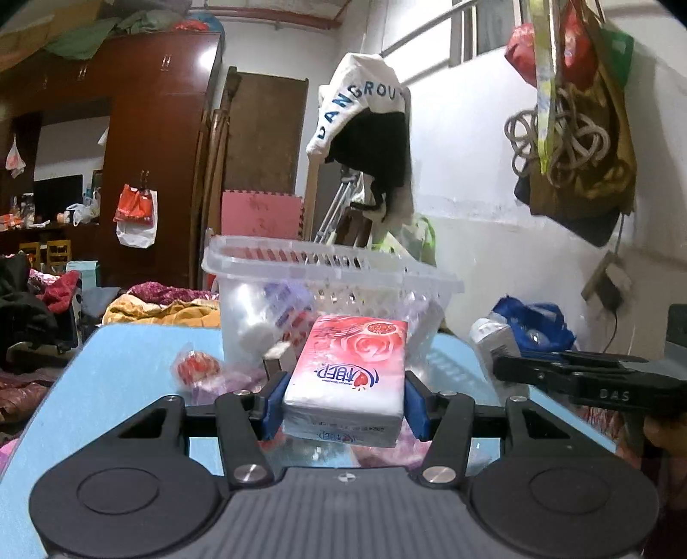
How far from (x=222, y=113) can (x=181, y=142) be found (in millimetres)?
619

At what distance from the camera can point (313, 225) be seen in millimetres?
2788

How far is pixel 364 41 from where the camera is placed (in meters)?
1.816

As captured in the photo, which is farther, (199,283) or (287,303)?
(199,283)

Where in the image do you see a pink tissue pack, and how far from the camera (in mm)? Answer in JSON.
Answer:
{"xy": [350, 374], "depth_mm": 139}

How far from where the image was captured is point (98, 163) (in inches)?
78.84

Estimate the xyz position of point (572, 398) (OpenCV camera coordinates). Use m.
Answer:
(0.140, 0.057, 0.154)

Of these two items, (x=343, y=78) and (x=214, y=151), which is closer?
(x=343, y=78)

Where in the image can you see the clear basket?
[331, 269]

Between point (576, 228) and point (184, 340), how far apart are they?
2.383 feet

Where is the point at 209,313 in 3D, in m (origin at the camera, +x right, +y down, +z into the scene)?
(-0.493, 0.028, 1.103)

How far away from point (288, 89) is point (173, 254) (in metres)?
1.833

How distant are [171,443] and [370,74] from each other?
5.280 ft

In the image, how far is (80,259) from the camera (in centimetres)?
184.4

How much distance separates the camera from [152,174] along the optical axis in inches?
75.05

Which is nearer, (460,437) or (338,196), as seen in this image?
(460,437)

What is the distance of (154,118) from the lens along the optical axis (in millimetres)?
1759

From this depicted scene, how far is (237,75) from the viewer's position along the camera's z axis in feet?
7.395

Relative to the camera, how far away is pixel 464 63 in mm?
949
